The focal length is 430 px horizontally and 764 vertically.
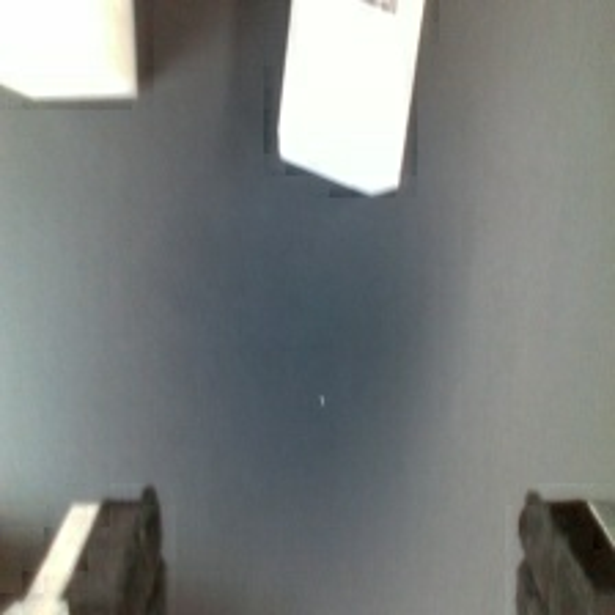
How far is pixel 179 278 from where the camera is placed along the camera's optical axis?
0.451 ft

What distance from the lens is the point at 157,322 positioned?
0.451 ft

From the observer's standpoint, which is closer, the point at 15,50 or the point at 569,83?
the point at 15,50

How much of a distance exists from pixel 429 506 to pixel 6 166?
14.7 cm

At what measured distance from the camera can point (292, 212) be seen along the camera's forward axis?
13.9 cm

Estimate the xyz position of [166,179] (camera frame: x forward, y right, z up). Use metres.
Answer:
(0.136, -0.046, 0.022)

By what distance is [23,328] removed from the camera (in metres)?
0.134

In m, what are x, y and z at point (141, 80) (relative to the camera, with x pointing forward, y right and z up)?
(0.134, -0.052, 0.038)

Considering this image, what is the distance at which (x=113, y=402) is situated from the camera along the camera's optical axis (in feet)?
0.451

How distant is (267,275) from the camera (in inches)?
5.49

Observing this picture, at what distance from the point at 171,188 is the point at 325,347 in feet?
0.185

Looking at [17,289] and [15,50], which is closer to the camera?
[15,50]

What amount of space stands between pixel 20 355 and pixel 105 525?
81 mm

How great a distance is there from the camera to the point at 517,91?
142mm

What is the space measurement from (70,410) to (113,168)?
45 millimetres

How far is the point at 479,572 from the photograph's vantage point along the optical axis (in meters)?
0.149

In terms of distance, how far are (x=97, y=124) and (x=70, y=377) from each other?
45mm

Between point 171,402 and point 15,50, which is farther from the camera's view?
point 171,402

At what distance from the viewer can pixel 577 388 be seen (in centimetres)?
14.9

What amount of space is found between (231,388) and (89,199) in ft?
0.179

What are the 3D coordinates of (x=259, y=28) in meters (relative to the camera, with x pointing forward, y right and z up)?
(0.135, -0.016, 0.048)
